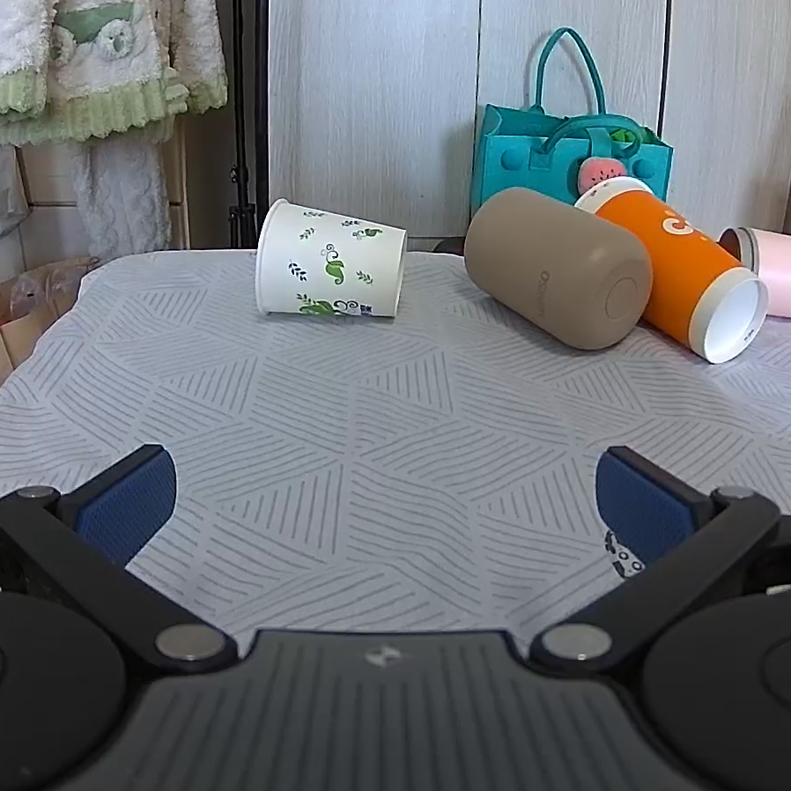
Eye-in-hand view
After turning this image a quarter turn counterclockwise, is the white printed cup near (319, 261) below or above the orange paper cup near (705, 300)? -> Below
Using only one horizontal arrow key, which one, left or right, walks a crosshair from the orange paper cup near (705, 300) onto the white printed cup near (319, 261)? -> Left
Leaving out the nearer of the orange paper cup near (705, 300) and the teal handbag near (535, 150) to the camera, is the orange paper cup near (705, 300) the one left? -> No
